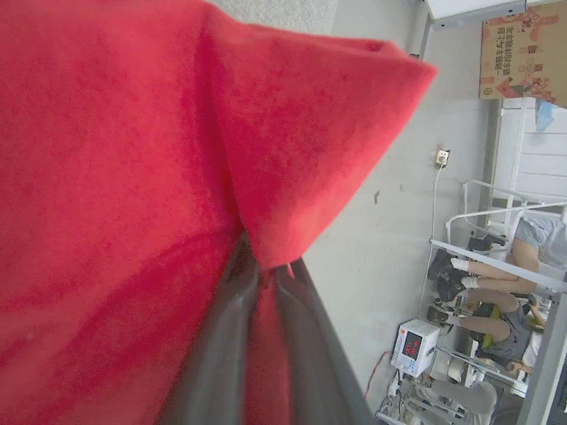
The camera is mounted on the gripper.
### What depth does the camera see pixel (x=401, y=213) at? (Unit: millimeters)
Approximately 1487 millimeters

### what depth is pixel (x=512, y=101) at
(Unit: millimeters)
Approximately 2385 millimeters

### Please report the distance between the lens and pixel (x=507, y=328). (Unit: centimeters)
Approximately 235.6 centimeters

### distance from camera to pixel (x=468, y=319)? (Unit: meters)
Approximately 2.456 meters

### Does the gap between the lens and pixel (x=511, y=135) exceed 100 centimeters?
Yes

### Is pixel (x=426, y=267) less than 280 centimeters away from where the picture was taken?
Yes

